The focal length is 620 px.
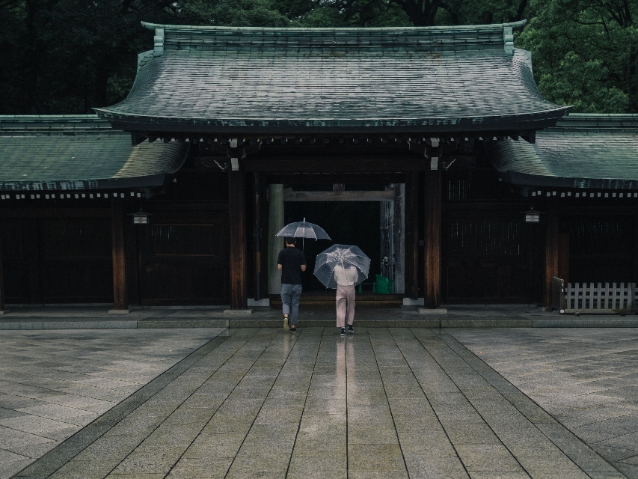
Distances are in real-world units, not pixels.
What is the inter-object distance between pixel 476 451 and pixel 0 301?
1347 centimetres

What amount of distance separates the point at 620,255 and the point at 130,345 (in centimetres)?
1229

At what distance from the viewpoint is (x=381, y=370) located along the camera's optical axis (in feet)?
29.8

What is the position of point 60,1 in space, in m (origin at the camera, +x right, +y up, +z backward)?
(-11.51, 10.63, -27.98)

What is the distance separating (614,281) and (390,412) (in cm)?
1158

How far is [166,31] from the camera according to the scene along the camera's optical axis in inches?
686

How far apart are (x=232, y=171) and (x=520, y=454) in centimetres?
1068

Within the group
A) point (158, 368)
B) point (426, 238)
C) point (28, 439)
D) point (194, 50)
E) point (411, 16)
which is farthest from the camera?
point (411, 16)

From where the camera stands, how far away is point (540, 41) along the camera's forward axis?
2494 centimetres

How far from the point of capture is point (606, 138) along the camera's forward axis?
55.6 ft

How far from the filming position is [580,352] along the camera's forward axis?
412 inches

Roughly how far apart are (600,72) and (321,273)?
16.8m

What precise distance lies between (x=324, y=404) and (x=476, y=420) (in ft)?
5.70

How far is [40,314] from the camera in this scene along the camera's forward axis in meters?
15.1

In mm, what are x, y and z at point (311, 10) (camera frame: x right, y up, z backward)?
(-419, 12945, -35236)

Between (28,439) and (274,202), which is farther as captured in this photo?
(274,202)

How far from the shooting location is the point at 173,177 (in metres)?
15.1

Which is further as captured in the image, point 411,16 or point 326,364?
point 411,16

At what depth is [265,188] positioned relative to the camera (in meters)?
16.6

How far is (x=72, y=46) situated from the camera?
87.4ft

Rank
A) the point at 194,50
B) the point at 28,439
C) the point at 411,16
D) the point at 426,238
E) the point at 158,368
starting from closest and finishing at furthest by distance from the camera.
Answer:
the point at 28,439 → the point at 158,368 → the point at 426,238 → the point at 194,50 → the point at 411,16

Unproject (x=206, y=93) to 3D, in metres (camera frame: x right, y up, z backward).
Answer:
(-2.82, 3.66, -15.63)
